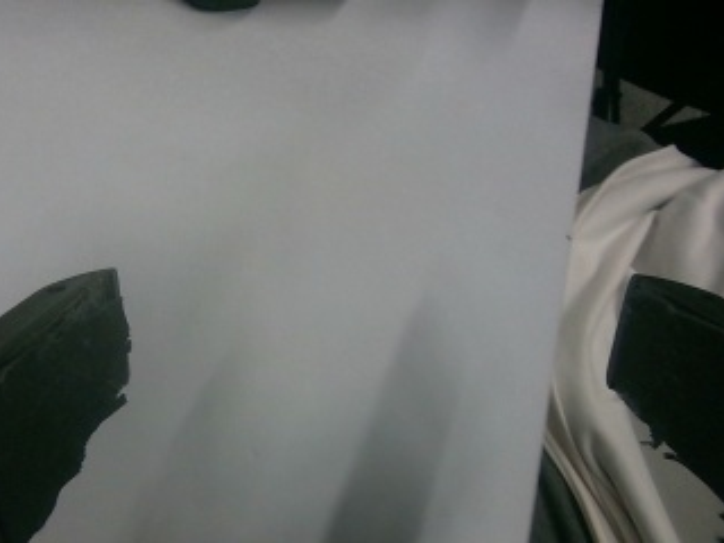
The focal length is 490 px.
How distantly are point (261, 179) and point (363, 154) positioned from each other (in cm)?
4.3

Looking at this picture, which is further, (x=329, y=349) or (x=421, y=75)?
(x=421, y=75)

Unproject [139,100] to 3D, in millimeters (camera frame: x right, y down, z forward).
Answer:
(-81, -62, 171)

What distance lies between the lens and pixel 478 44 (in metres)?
0.255

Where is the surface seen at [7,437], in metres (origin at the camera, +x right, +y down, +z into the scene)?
(-0.044, 0.021, 0.057)

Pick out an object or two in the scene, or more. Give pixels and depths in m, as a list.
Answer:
- bare table [272, 204]: 0.166 m

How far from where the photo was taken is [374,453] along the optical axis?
0.441 feet

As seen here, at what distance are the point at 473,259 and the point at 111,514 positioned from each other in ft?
0.444

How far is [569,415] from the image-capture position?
0.644 ft

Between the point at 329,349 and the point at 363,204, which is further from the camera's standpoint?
the point at 363,204

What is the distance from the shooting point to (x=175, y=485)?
115 millimetres

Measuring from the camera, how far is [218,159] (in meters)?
0.168

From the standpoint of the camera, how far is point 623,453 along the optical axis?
0.615 ft

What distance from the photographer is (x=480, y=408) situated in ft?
0.496

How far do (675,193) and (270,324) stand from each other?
9.67 inches

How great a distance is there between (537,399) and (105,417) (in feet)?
0.417

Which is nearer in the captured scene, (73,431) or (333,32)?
(73,431)

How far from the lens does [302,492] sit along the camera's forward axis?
12.4 cm
